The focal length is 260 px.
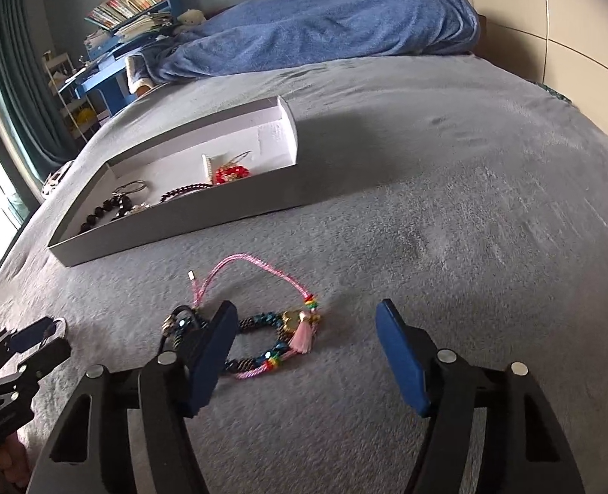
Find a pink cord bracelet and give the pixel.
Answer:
(255, 264)

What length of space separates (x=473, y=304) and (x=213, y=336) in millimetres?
132

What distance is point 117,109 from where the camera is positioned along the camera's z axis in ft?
4.555

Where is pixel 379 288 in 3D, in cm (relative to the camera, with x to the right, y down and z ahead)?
(4.3, 2.4, 14.5)

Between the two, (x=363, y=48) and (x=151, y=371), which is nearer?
(x=151, y=371)

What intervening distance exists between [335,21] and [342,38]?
4.18 inches

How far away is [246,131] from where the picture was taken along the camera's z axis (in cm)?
31.7

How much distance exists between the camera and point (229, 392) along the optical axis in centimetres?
11.7

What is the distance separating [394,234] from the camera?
0.555 feet

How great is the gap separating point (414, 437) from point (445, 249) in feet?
0.374

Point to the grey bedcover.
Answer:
(458, 225)

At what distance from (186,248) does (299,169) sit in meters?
0.107

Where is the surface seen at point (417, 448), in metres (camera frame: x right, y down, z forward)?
(0.049, 0.088, 0.082)

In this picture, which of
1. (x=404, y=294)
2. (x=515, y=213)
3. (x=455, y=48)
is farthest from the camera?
(x=455, y=48)

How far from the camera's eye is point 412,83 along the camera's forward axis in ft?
1.326

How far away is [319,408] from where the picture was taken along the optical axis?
0.106 metres

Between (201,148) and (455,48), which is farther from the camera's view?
(455,48)

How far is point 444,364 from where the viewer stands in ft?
0.224

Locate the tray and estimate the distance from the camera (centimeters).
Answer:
(205, 216), 19.7 centimeters

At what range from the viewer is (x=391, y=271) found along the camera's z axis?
15.1 centimetres
